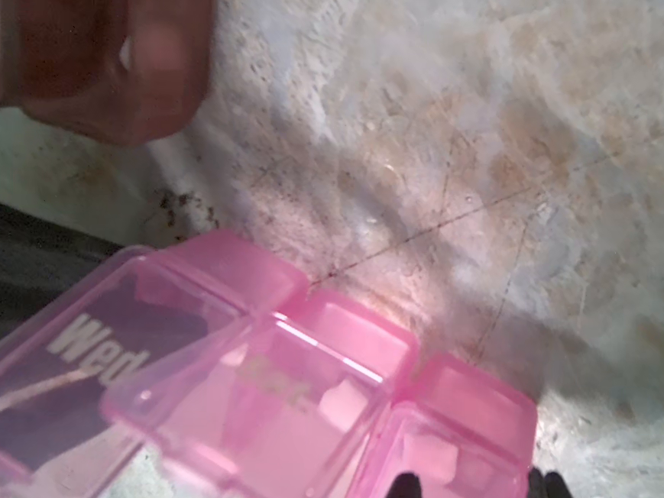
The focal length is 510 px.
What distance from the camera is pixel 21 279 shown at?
0.342ft

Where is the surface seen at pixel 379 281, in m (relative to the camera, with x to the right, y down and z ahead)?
(0.011, 0.006, 0.115)

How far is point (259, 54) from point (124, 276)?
0.157ft

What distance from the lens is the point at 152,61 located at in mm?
106

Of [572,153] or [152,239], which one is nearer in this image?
[572,153]

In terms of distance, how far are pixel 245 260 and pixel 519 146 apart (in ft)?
0.208

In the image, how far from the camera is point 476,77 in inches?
3.64

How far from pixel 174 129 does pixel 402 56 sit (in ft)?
0.167

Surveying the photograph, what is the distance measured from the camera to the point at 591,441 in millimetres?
104

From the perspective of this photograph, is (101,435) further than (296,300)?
No

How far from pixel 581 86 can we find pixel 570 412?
6.4 cm

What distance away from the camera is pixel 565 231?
9.3cm

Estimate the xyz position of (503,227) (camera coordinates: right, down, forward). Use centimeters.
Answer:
(3.5, -0.4, 9.9)

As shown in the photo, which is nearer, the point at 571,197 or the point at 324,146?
the point at 571,197

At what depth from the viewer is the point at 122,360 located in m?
0.098

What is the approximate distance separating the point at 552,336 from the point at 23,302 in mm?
96

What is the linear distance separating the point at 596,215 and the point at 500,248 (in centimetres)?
2.0

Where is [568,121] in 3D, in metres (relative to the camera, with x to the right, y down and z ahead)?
(0.044, -0.022, 0.087)

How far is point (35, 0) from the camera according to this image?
0.364 ft

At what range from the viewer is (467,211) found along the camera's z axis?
0.101m

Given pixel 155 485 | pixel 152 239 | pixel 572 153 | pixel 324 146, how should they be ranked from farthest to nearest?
pixel 155 485
pixel 152 239
pixel 324 146
pixel 572 153

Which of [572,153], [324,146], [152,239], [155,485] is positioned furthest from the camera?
[155,485]

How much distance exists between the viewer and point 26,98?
0.378ft
